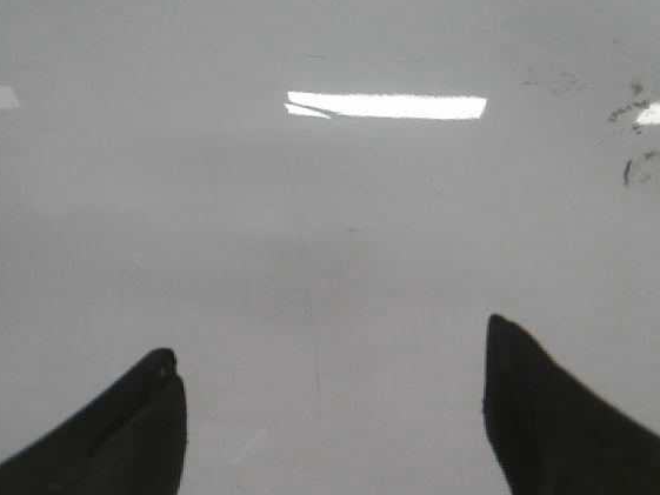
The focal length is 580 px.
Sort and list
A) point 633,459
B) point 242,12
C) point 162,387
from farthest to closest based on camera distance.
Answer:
point 242,12
point 162,387
point 633,459

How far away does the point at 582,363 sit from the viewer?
350 mm

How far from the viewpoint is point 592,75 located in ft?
1.07

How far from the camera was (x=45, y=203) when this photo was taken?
1.128ft

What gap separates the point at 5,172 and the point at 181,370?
157 millimetres

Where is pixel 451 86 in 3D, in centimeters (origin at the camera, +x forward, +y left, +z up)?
(32.8, -6.9, 9.2)

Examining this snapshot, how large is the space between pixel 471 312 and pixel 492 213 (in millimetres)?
60

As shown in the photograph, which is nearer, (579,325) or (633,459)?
(633,459)

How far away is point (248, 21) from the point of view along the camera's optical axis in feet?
1.06

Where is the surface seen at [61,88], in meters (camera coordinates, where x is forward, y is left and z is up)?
(0.332, 0.154, 0.091)

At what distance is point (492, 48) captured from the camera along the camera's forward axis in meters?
0.33

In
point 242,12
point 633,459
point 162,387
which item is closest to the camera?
point 633,459

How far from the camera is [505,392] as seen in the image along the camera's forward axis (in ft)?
0.35

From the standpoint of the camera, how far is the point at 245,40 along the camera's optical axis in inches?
12.81

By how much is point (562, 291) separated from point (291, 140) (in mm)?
182

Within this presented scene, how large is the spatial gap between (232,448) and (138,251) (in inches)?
5.45

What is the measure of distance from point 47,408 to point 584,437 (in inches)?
14.41

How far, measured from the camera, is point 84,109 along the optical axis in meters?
0.33

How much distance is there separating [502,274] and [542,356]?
0.25 meters

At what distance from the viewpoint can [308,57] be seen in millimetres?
326

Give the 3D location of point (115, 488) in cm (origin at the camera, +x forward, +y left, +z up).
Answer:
(8.4, 3.1, -3.4)

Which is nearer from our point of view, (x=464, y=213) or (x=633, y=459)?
(x=633, y=459)
